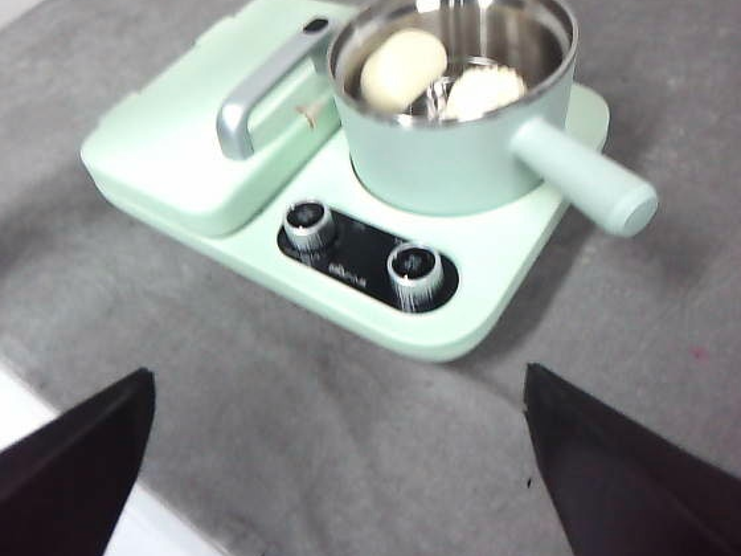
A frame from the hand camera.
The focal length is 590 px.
(1) What lateral and vertical jog brings the TCP onto the line toward the twisted bun at x=483, y=92? Answer in cm.
Solution: 9.0 centimetres to the right and 2.5 centimetres up should do it.
(2) is it lined up with the small steamer at x=454, y=154 within 3 centimetres or not
Reply YES or NO.
Solution: NO
(3) How far is the smooth bun at x=405, y=69 displaced sideways from the gripper fingers? Answer in cm.
Solution: Probably 4.5 centimetres to the right.
(4) Suppose you drive the end effector forward by 30 centimetres. Would you still come up short of the small steamer at x=454, y=154? Reply YES or NO.
Solution: NO
